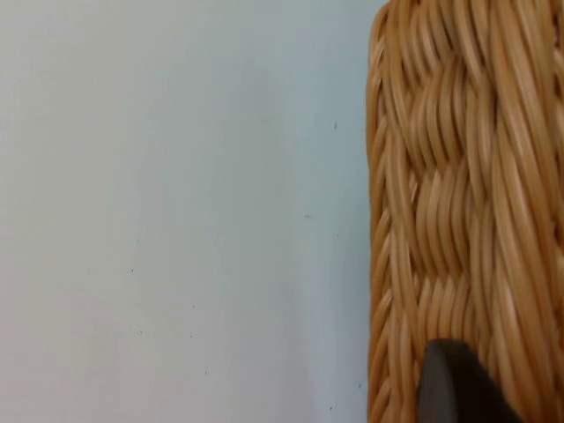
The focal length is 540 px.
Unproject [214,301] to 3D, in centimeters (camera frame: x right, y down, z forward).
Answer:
(-4.0, 4.5, 30.3)

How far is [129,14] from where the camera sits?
1.004ft

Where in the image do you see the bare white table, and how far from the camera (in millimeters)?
[177,212], 300 millimeters

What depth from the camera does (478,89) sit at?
114 mm

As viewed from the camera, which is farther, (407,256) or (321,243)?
(321,243)

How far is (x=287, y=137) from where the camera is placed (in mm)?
363

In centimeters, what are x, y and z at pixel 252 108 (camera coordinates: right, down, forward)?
(-2.1, -7.2, 34.8)

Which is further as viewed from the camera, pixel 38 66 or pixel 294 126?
pixel 294 126

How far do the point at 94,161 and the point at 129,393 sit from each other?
0.12 meters

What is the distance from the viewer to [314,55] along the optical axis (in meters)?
0.40

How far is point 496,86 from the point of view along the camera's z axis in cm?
10.9

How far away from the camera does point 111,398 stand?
0.26m

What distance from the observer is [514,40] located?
0.11 meters

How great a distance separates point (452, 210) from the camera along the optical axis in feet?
0.40

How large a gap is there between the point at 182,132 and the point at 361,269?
158mm

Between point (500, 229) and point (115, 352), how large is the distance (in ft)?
0.69

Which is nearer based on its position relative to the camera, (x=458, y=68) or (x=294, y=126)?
(x=458, y=68)

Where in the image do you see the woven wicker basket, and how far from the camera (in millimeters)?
[458, 203], 120 millimeters
